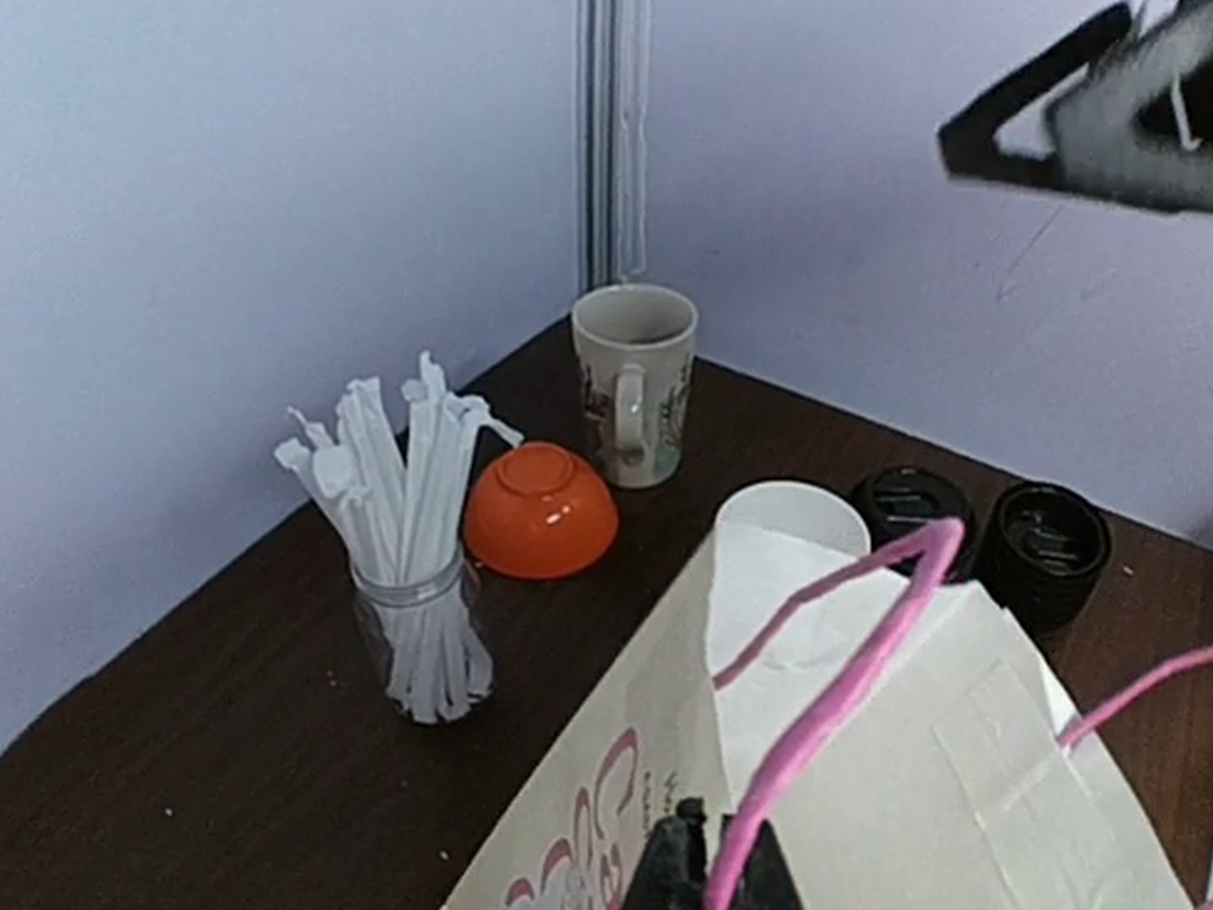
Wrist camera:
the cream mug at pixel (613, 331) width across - 0.078 metres.
